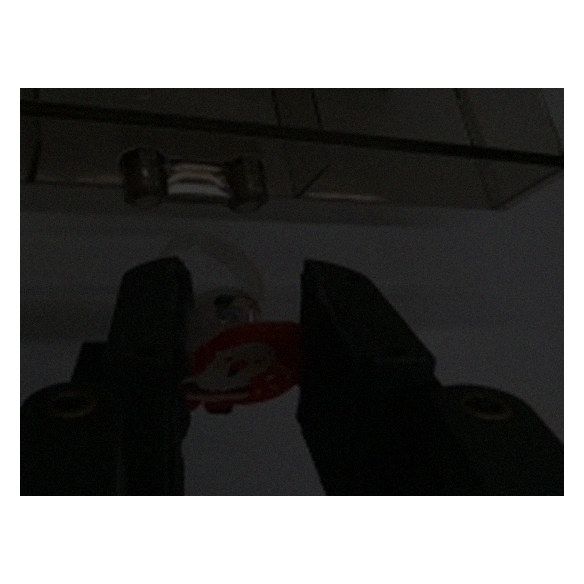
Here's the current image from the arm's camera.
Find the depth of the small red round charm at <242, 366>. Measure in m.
Roughly 0.097 m.

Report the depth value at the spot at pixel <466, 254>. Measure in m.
Roughly 0.239 m.

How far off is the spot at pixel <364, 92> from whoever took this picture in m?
Roughly 0.235 m.

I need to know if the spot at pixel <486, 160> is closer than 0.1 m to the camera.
Nope.

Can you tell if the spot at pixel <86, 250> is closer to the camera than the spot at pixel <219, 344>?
Nope.

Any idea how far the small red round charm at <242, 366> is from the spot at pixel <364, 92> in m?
Roughly 0.166 m.

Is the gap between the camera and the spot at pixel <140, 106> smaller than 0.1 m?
Nope.

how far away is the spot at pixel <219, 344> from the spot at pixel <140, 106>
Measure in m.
Roughly 0.131 m.

